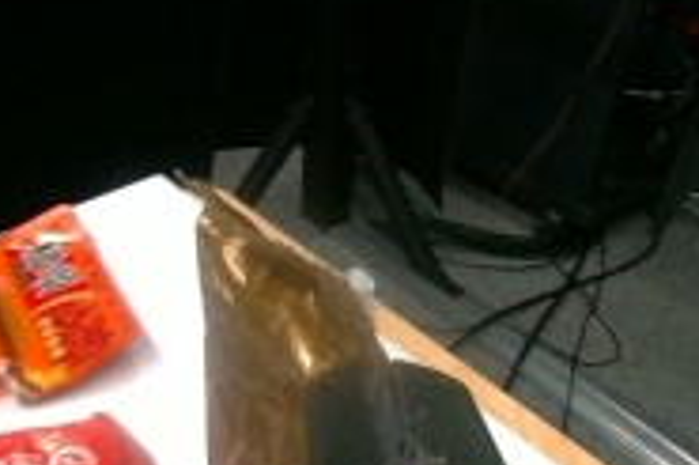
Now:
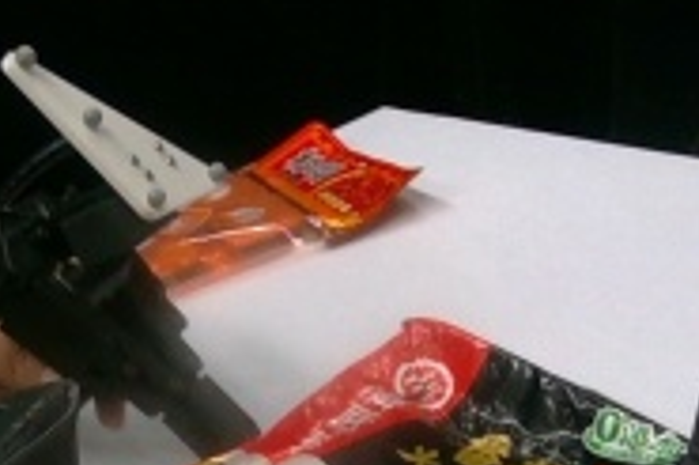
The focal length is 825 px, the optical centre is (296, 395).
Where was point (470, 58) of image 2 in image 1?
[321, 28]
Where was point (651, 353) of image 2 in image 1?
out of view
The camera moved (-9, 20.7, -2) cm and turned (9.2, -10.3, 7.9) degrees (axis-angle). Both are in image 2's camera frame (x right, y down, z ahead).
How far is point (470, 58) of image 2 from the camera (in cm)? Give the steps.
In image 1: (321, 28)
Lens distortion: small
Corrected for the turn = (321, 28) rotated by (-9.2, 10.3, -7.9) degrees = (426, 163)
Disparity in y = 163 - 58 = 105 px
Pixels from centre = 163 - 395 = -232 px
Depth = (focal length * move down - pixels from centre * move ahead) / disparity = (825 * 20.7 - (-232) * (-2)) / 105 = (17077.5 - 464) / 105 = 16613.5 / 105 = 158.2 cm
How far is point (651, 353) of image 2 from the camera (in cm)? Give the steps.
In image 1: out of view, so can't triangulate
Depth: about 39.1 cm
